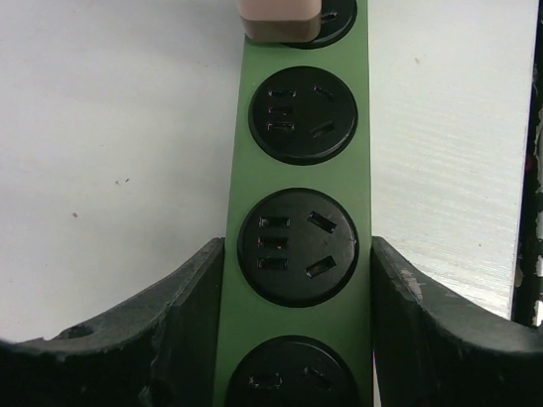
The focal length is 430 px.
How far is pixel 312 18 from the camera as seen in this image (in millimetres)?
137

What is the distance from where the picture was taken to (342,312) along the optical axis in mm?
124

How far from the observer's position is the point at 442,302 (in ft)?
0.288

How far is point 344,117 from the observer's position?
14.1cm

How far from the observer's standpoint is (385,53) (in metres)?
0.195

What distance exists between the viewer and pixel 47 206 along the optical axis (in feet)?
0.595

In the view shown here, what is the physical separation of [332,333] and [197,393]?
0.132ft

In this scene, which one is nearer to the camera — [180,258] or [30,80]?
[180,258]

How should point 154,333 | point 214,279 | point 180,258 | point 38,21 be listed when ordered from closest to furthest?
point 154,333
point 214,279
point 180,258
point 38,21

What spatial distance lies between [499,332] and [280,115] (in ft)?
0.316

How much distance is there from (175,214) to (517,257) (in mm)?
134

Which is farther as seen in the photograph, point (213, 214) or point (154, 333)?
point (213, 214)

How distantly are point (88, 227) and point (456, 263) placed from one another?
5.68 inches

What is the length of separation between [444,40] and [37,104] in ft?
0.623

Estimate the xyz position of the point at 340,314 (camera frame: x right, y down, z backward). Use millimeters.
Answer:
(20, 32, -124)

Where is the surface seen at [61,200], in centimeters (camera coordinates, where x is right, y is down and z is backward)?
(-8.6, -0.2, -18.2)

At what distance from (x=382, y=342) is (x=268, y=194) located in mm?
56

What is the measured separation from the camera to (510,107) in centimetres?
18.0

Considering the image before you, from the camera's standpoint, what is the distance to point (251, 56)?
0.507 feet

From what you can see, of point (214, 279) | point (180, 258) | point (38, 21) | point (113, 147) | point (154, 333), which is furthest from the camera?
point (38, 21)

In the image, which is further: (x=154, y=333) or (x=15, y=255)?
(x=15, y=255)

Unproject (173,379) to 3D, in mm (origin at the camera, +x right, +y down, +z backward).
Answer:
(-19, 34, -85)

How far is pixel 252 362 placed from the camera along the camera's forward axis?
0.391 feet
